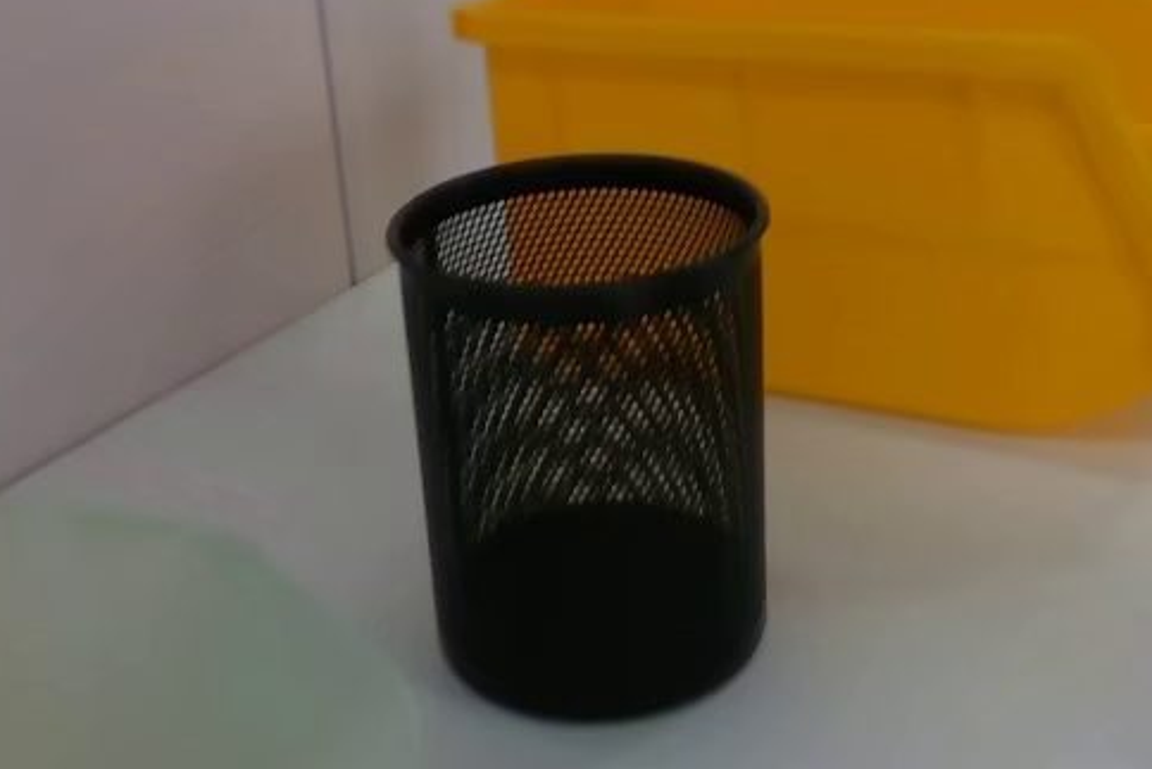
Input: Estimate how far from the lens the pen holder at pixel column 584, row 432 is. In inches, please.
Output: ~11in
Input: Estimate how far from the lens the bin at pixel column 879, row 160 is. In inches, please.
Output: ~16in
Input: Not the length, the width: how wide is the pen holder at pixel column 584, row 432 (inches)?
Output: ~3in
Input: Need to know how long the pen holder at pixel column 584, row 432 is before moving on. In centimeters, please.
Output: ~13cm
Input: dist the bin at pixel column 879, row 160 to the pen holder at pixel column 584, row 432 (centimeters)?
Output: ~14cm
